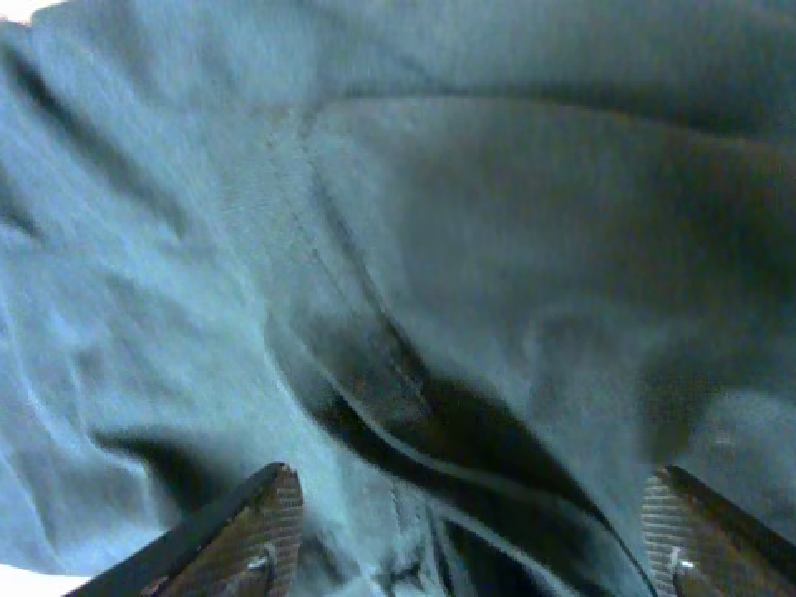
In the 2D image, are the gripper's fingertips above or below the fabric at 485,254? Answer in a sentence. In the 2D image, the gripper's fingertips are below the fabric at 485,254.
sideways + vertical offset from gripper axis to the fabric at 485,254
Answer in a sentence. The gripper should go 0.3 cm to the right and 3.1 cm up.
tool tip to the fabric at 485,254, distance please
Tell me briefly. Around 4.9 cm to the fabric at 485,254.
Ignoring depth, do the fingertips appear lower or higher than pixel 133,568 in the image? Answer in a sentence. The fingertips are higher in the image.
